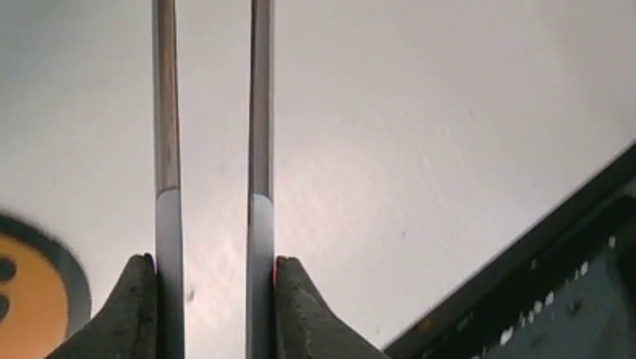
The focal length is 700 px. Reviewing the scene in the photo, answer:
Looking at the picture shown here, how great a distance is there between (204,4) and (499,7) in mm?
122

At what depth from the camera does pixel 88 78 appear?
221 mm

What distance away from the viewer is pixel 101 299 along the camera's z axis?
23.2 centimetres

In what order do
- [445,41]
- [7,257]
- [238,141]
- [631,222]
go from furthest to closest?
[631,222], [445,41], [238,141], [7,257]

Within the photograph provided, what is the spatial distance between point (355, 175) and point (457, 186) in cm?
4.7

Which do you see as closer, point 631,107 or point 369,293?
point 369,293

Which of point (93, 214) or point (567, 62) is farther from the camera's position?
point (567, 62)

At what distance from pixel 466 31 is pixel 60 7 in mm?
156

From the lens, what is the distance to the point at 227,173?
247 millimetres

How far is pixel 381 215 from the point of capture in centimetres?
27.8

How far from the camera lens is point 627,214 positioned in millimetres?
331

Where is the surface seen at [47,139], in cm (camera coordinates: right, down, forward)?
(-8.8, -1.3, 21.8)

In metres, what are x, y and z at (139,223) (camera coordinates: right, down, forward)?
(-0.062, 0.015, 0.236)

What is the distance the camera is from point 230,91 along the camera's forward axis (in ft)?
0.800

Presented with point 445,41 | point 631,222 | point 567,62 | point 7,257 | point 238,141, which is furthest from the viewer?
point 631,222

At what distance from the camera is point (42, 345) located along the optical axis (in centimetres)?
22.6

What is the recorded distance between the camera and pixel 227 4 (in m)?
0.239

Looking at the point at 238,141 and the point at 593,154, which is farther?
the point at 593,154

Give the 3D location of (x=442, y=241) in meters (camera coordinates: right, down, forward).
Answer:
(0.050, 0.026, 0.293)

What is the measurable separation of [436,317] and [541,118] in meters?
0.095

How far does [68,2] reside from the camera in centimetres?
21.5

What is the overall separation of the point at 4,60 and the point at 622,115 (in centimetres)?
26.0

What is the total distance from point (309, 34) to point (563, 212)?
14.7 centimetres
